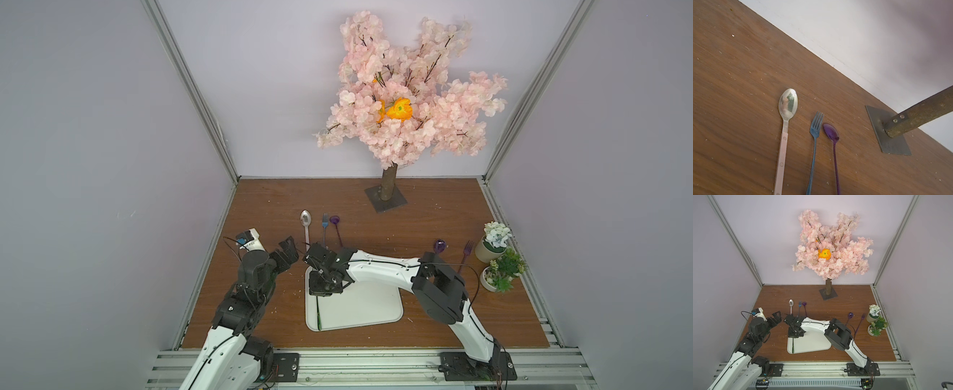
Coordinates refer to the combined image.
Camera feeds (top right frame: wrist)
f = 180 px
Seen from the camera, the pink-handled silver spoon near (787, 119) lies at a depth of 36.9 cm.
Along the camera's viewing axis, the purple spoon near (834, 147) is 42.0 cm out.
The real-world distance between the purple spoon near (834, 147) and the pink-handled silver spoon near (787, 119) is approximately 12.8 cm.
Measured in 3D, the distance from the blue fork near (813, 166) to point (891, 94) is 43.7 cm.
